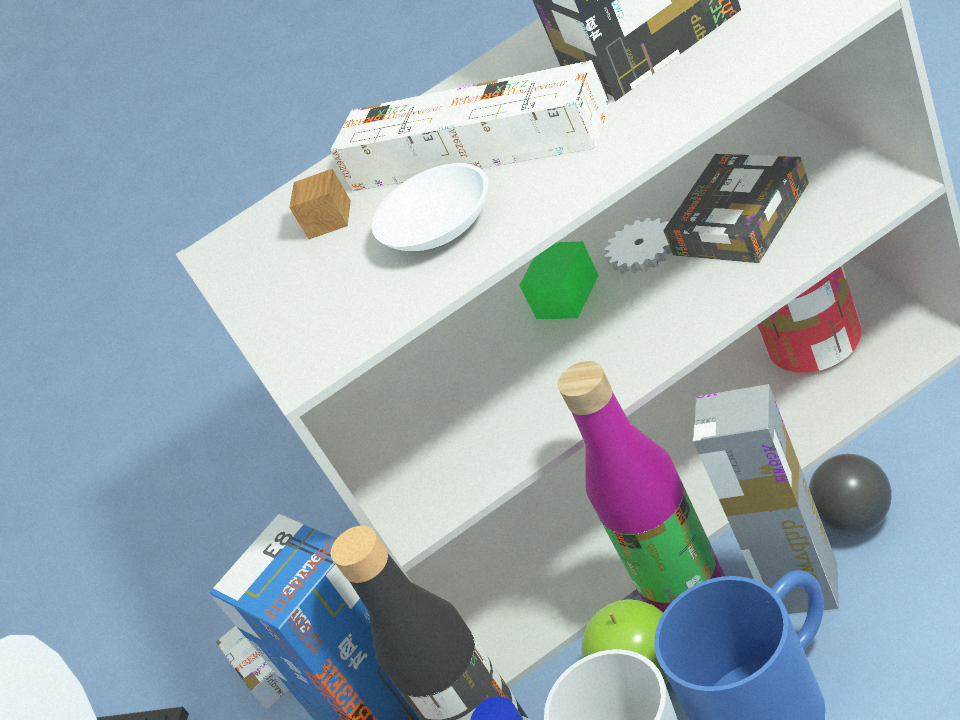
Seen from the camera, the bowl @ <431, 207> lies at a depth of 93.7 centimetres.
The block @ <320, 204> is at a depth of 95.7 centimetres.
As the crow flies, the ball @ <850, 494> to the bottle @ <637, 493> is 16.2 centimetres.
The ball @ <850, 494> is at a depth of 97.3 centimetres.
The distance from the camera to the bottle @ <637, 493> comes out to 91.5 centimetres.
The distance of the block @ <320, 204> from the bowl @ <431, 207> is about 7.8 centimetres.
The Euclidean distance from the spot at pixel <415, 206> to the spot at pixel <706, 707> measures 36.6 centimetres.
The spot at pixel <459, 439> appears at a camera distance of 100.4 centimetres.
